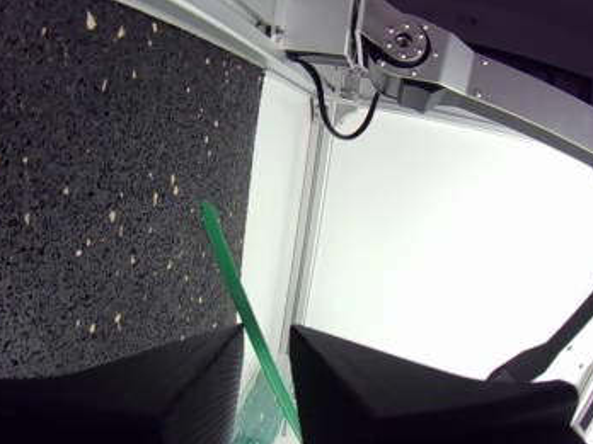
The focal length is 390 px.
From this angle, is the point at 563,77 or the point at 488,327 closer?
the point at 488,327

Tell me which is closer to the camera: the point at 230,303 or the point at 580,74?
the point at 230,303

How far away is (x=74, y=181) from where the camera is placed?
0.141 m

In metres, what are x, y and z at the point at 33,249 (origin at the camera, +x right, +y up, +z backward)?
(-0.100, -0.010, -0.123)

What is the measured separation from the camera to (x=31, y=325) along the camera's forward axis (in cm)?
12.5

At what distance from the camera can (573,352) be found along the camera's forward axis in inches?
9.83

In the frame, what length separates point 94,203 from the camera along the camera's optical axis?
15.7 centimetres

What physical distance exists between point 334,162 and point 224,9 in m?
0.556

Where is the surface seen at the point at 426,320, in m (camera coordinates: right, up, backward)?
(0.273, -0.204, -0.758)

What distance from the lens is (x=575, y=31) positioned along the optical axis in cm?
209.0

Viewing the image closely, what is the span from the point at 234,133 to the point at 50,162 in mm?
192

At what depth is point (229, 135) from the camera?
0.973 feet

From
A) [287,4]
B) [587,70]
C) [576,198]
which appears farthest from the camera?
[587,70]

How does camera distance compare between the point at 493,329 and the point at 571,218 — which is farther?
the point at 493,329

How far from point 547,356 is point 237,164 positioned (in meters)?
0.312

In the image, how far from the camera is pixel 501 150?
0.658m

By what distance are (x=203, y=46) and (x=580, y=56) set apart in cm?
324.7

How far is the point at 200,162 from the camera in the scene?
25.6cm

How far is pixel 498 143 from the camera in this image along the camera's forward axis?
2.155 feet

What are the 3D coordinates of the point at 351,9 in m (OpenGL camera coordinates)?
(0.046, 0.170, -0.275)

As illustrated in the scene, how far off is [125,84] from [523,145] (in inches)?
28.12

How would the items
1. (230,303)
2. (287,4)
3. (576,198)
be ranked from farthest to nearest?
(576,198), (230,303), (287,4)

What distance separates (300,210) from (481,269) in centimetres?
38.2
